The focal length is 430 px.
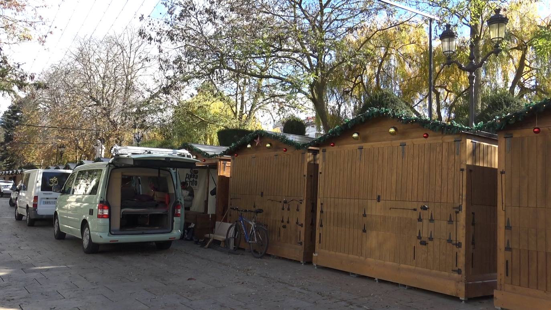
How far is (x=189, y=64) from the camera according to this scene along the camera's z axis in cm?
1792

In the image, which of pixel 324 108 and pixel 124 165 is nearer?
pixel 124 165

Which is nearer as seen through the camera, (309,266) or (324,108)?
(309,266)

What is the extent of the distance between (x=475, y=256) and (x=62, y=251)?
8.86 m

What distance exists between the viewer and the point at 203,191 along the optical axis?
13.7m

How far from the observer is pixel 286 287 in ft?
23.5

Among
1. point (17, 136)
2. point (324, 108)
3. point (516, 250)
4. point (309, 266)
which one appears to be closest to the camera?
point (516, 250)

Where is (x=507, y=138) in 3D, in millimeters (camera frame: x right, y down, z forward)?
(3274, -226, 6125)

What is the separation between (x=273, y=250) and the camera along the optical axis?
33.6ft

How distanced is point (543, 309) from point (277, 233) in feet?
18.9

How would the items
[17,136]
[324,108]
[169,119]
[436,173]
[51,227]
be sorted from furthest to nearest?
[17,136], [169,119], [324,108], [51,227], [436,173]

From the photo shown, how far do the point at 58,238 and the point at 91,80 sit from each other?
834 inches

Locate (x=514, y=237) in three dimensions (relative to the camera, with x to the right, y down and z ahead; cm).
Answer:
(328, 113, 596)

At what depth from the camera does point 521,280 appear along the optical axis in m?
5.81

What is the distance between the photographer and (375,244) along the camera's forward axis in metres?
7.82

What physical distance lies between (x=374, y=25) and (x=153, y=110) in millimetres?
12846

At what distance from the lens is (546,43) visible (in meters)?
14.2

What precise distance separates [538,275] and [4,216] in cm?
2063

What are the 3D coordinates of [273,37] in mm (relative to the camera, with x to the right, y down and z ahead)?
(-70, -4547, 16734)

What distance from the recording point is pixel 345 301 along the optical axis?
6.29 m

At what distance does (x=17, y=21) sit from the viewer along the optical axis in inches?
679

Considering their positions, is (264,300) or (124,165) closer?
(264,300)

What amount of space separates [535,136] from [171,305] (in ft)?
17.7
